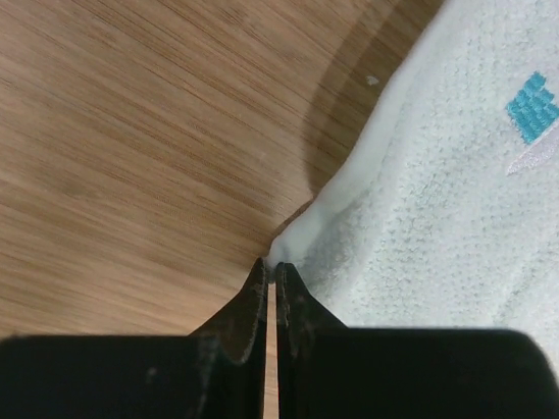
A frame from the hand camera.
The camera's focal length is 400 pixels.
Input: please estimate depth for the spot at pixel 65,154
Roughly is fine.
Output: It's about 5 inches away.
Input: Depth-wise, which is further back, the spot at pixel 437,219 or the spot at pixel 31,192?
Output: The spot at pixel 437,219, by depth.
Input: distance from camera to the spot at pixel 144,64? Roughly is fine.
Output: Looks like 4 inches.
Input: Checking: how far is the spot at pixel 336,121 from my camera right now? Roughly is fine.
Output: The spot at pixel 336,121 sits about 5 inches away.
Input: camera to the spot at pixel 304,245 distance pls
Roughly is fine.
Output: 6 inches from the camera.
Input: what's the real distance the spot at pixel 61,305 to the spot at pixel 437,219
Roughly is fine.
Output: Around 6 inches.
